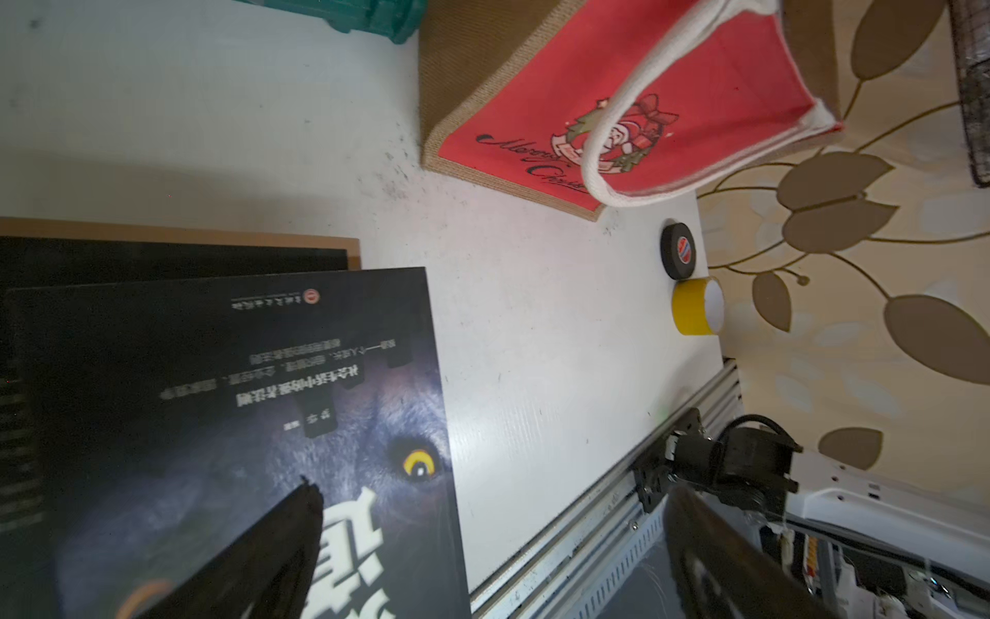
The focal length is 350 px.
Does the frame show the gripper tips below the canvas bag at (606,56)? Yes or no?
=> yes
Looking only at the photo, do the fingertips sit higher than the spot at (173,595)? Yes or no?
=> yes
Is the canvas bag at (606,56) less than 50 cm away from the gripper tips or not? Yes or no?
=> yes
